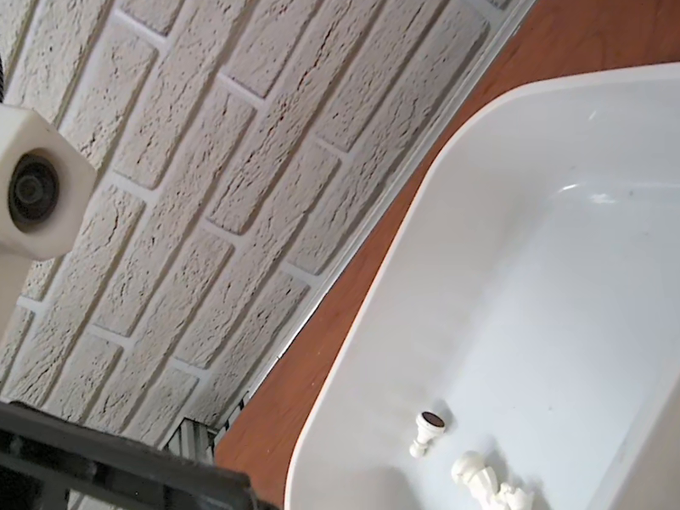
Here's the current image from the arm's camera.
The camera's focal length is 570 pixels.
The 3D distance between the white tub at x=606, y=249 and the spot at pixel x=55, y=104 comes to 39.6 cm.
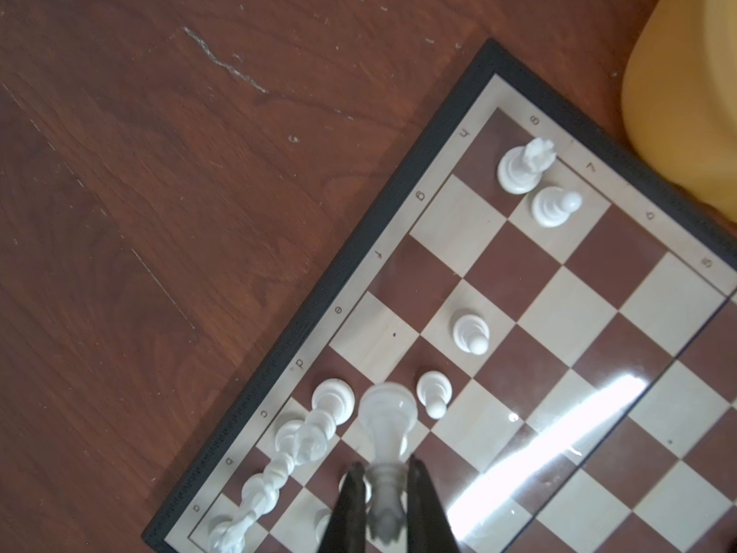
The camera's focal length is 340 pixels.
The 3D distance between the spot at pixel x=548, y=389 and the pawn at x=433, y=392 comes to 5.5 cm.
